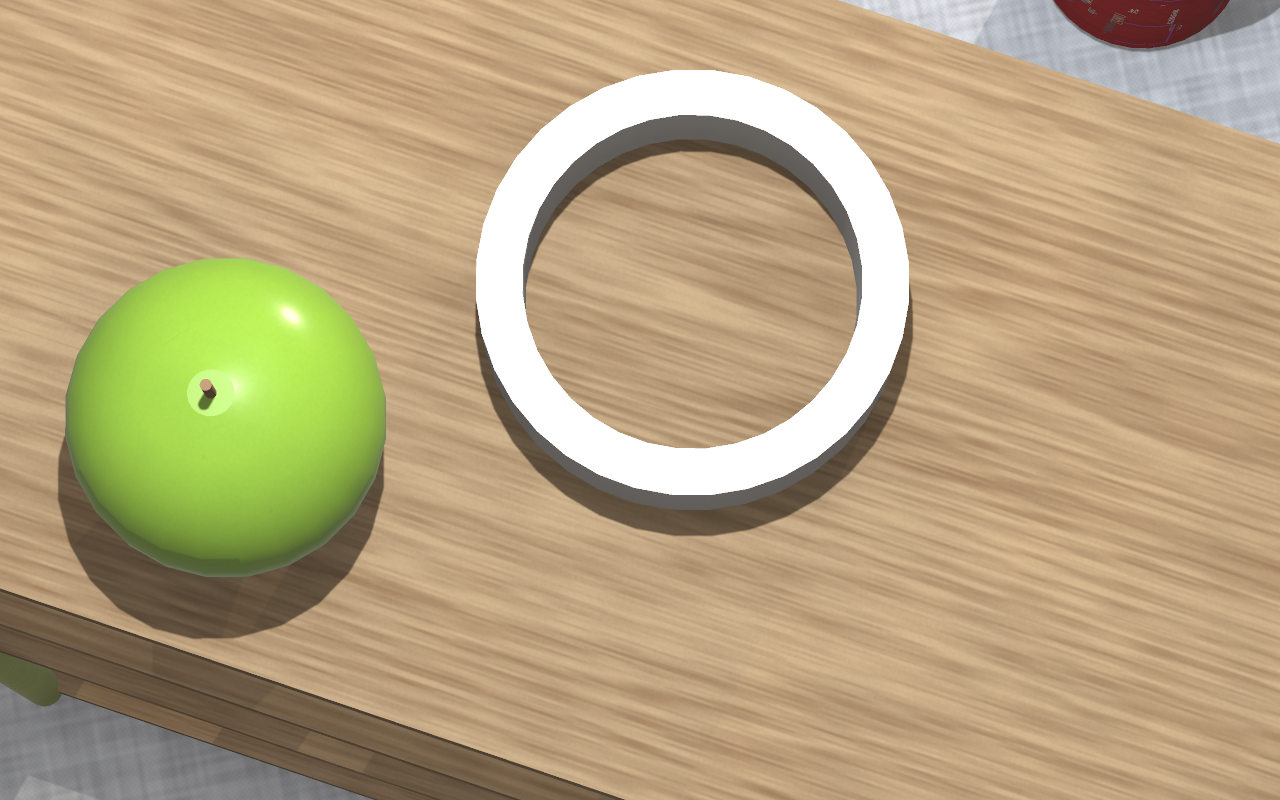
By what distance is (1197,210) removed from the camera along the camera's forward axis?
3.042 ft

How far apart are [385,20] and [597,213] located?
2.64 inches

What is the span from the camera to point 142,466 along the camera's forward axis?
858 mm

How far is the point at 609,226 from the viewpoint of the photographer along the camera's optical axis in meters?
0.927

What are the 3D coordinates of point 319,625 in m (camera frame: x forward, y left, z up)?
(0.912, 0.072, -0.051)

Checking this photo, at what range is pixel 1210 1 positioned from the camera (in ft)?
4.369

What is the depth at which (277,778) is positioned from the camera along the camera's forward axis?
1341mm

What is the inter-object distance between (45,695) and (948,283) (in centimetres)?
49.3

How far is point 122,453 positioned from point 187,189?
0.092m

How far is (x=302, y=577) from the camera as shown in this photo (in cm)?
91.3

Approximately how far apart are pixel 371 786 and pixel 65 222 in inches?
17.26

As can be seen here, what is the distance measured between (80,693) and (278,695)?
0.299m

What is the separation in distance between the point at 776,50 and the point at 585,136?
2.22 inches

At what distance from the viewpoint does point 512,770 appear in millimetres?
1048

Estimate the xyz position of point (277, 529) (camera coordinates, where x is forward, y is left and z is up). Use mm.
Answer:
(865, 78, -28)

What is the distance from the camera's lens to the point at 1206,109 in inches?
54.23

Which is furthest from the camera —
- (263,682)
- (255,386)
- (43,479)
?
(263,682)

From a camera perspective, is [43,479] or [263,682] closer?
[43,479]

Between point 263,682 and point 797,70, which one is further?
point 263,682

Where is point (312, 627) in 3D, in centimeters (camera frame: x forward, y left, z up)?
(91.2, 7.4, -5.1)

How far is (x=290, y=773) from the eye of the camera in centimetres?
134.1

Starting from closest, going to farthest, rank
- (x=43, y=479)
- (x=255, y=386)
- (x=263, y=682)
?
(x=255, y=386), (x=43, y=479), (x=263, y=682)
